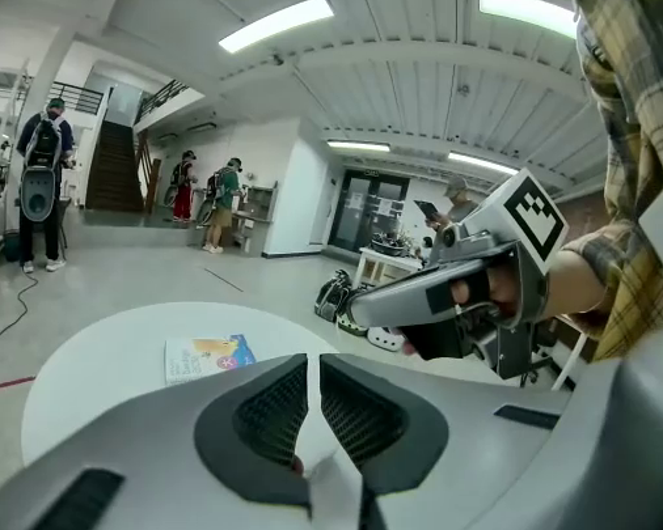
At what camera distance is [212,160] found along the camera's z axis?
3.760m

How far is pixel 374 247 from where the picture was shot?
1.916 m

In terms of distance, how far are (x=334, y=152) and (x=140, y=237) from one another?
4.505 meters

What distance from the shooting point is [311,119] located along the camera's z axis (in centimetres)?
334.4

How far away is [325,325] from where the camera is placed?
185.6 cm

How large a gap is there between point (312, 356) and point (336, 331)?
58.59 inches

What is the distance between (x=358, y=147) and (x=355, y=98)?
870 mm

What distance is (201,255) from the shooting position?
259.9cm

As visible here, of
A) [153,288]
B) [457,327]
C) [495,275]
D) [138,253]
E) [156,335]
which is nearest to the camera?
[495,275]

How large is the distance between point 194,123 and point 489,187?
23.679 ft

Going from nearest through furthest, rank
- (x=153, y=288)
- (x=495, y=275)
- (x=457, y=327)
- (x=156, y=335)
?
(x=495, y=275) → (x=457, y=327) → (x=156, y=335) → (x=153, y=288)

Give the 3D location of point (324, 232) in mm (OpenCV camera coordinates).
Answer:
(-194, -912, 5440)

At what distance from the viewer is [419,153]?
3684mm

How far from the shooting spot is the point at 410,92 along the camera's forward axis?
6.545ft

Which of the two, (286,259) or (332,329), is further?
(286,259)

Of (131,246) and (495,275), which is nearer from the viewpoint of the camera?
(495,275)

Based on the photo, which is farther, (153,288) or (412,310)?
(153,288)

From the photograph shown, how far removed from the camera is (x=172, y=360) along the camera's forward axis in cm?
21.0

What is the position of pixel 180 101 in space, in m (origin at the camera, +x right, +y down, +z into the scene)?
(-2.943, -3.288, 2.570)

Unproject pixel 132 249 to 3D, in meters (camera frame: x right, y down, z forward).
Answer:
(-2.723, -0.205, 1.972)

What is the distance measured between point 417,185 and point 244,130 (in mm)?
4401

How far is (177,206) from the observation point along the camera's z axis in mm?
3283

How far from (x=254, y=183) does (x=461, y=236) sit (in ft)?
13.249
